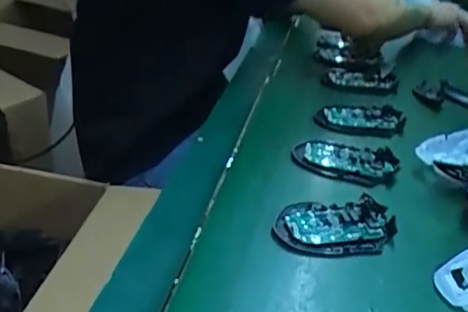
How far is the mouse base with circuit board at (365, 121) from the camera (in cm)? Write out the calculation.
Edges: (313, 119), (406, 119)
Real size ~ 12.1 cm
Size in pixels = 406 - 313 = 93 px
Focal length ~ 530 px
Distance = focal length * real size / size in pixels = 530 * 12.1 / 93 = 69.0 cm
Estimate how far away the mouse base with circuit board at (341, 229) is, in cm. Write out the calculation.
Edges: (272, 230), (395, 222)
Real size ~ 11.7 cm
Size in pixels = sqrt((395 - 272)**2 + (230 - 222)**2) = 123 px
Distance = focal length * real size / size in pixels = 530 * 11.7 / 123 = 50.4 cm
